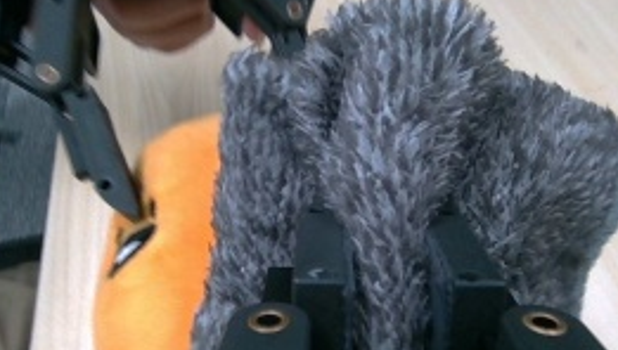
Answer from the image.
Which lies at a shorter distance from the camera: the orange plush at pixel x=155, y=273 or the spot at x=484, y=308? The spot at x=484, y=308.
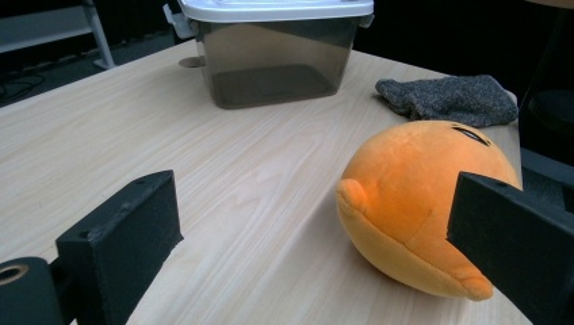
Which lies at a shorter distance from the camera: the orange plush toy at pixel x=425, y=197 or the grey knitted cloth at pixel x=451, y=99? The orange plush toy.
